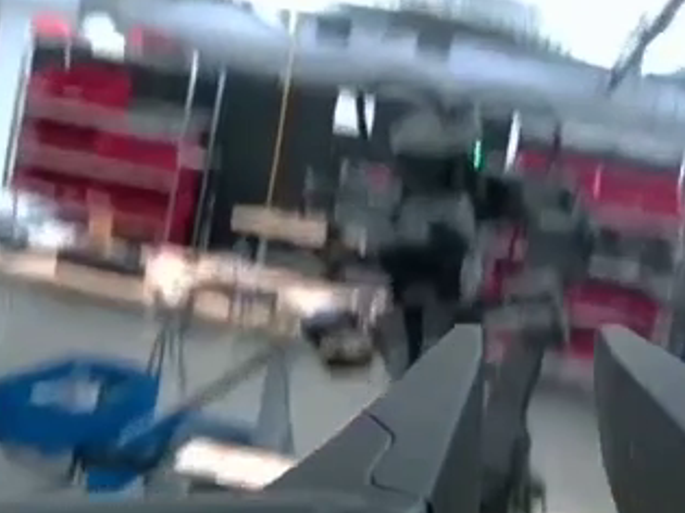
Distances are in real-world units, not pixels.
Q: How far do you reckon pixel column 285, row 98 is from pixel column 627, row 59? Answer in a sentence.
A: My estimate is 2.30 m.
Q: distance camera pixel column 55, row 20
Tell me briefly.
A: 5.03 m.
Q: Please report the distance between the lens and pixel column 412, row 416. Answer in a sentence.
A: Its depth is about 0.08 m.
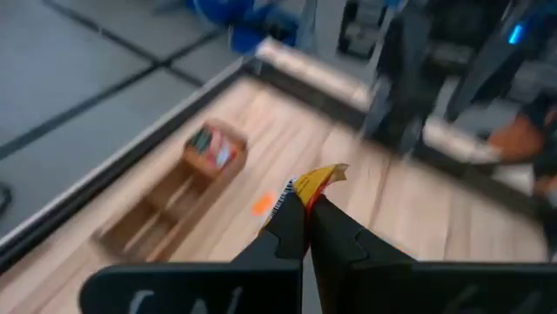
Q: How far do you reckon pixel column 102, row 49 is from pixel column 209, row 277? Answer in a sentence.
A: My estimate is 2.39 m.
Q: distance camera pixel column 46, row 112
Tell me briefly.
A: 1.50 m.
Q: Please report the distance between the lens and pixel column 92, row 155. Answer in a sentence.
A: Its depth is about 1.40 m.
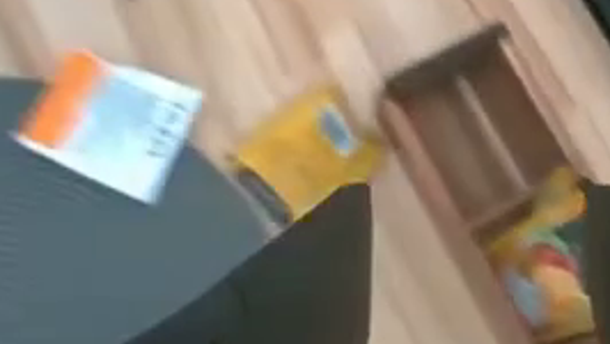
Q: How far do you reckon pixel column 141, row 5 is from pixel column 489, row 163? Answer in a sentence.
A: My estimate is 0.22 m.
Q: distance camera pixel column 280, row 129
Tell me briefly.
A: 0.42 m.
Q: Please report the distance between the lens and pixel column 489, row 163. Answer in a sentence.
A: Its depth is about 0.41 m.
